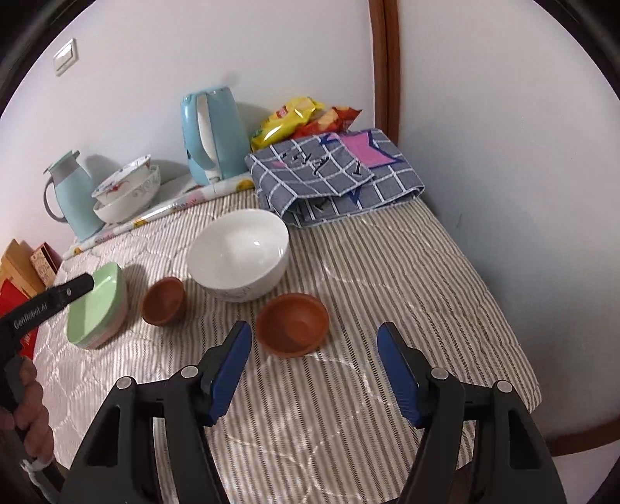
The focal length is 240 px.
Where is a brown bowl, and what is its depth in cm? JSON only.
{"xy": [293, 322], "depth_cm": 24.4}
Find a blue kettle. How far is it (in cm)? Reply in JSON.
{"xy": [216, 140], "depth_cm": 38.6}
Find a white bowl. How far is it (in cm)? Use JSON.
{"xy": [237, 258], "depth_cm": 30.2}
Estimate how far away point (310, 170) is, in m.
0.380
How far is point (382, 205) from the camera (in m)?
0.371
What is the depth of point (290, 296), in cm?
24.7
